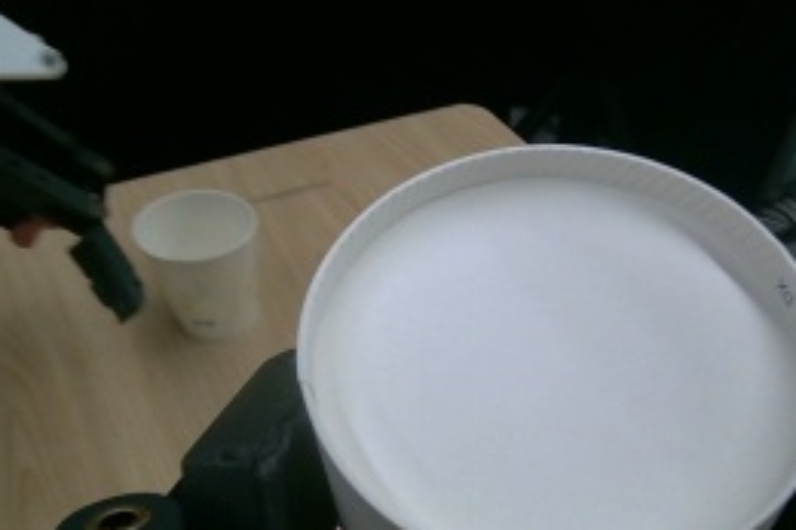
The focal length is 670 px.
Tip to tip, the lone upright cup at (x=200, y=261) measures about 9.4 cm.
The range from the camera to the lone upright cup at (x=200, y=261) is 39.5 cm.
